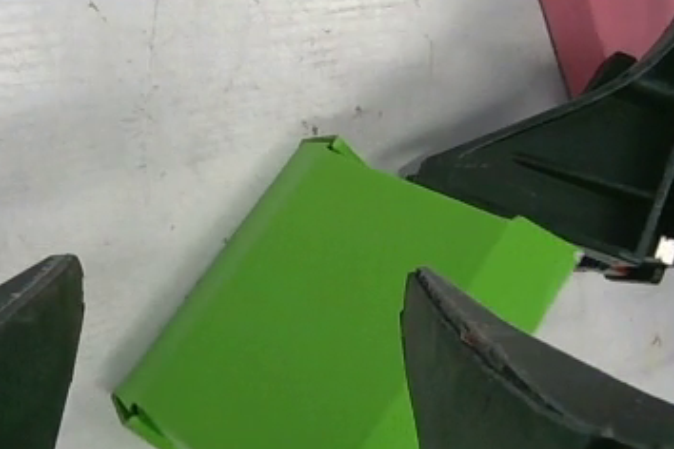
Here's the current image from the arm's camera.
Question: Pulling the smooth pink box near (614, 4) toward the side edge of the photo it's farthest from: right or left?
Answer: Left

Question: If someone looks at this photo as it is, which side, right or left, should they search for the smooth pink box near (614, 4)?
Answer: Right

